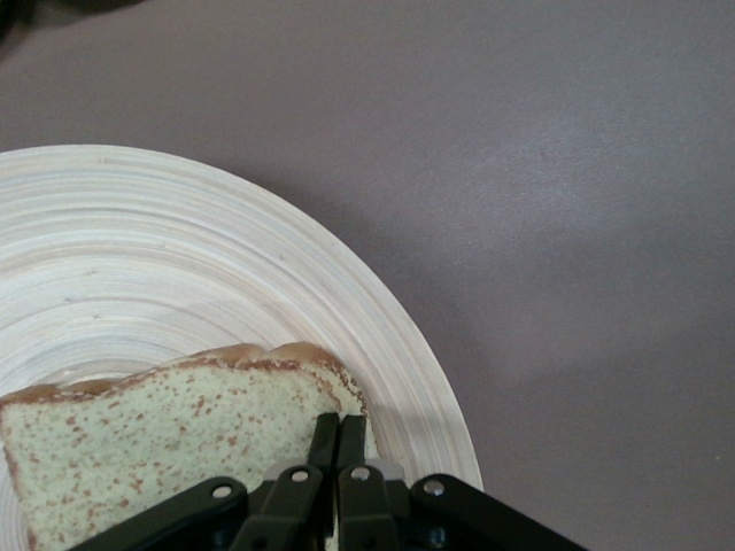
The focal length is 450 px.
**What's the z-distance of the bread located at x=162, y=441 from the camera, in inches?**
6.0 inches

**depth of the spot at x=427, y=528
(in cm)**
10.6 centimeters

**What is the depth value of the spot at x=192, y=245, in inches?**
6.7 inches

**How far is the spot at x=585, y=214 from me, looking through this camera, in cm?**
20.4 centimeters

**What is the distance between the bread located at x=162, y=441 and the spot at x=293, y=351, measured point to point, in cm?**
5.4 centimeters

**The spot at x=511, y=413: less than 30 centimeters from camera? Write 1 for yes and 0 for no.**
1

